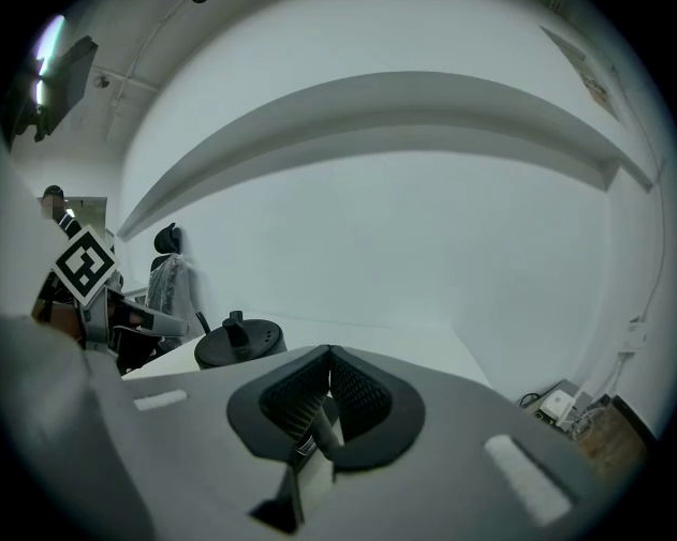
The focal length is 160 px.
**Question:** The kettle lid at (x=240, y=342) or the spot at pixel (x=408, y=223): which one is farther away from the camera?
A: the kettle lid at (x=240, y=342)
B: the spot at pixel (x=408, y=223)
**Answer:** B

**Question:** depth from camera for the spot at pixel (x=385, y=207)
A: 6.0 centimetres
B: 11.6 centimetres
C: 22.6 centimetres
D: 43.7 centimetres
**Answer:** D

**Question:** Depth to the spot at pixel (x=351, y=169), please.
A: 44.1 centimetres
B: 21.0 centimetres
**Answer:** A

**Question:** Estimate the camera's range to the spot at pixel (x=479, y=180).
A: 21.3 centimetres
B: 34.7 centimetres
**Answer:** B

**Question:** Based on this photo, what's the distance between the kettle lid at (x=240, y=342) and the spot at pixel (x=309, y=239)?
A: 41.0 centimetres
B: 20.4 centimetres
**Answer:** A

